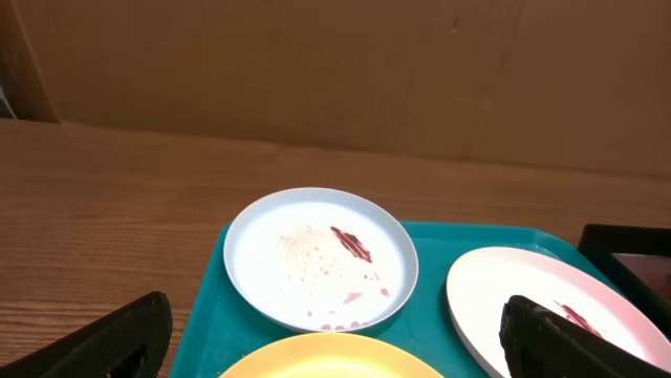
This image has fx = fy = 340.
Operator: What's the camera depth reading for the light blue plate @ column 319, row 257?
Robot: 336 mm
Operator: If the gripper were to line up with the light blue plate, would it shift left or right?
Robot: left
